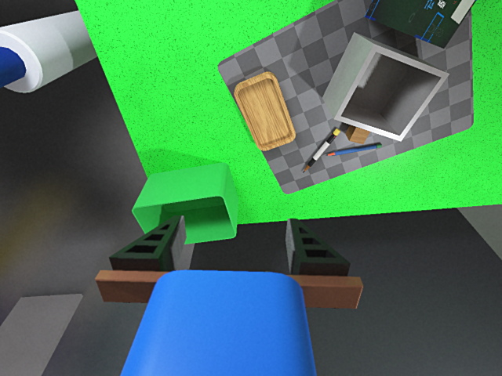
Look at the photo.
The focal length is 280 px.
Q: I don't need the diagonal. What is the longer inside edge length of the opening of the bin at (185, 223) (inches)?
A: 6.4
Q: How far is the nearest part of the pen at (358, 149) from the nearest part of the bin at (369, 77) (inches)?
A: 2.0
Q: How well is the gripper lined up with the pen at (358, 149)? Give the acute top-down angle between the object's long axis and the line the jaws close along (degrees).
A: 13
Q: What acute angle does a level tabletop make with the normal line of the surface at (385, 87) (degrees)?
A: 90
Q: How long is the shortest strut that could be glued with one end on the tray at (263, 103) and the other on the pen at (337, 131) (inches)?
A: 2.3
